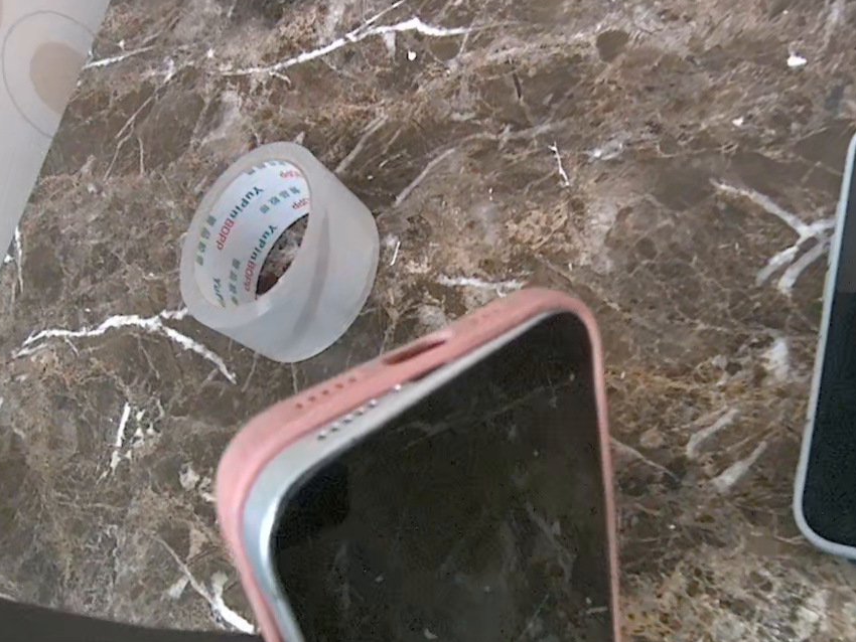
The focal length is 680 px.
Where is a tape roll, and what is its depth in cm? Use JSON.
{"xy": [276, 190], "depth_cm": 37.0}
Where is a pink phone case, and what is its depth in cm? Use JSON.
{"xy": [282, 425], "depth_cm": 9.9}
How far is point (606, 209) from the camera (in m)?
0.302
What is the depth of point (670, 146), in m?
0.296
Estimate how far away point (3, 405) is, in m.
0.489
